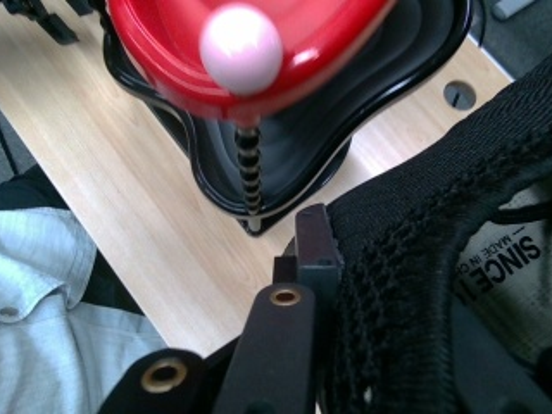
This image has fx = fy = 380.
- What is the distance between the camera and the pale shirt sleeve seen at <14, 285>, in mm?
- About 441 mm
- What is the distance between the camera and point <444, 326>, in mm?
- About 60 mm
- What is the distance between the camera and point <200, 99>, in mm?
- About 170 mm
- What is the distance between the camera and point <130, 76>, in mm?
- About 401 mm
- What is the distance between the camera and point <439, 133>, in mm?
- About 510 mm
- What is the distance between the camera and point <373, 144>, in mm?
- About 505 mm
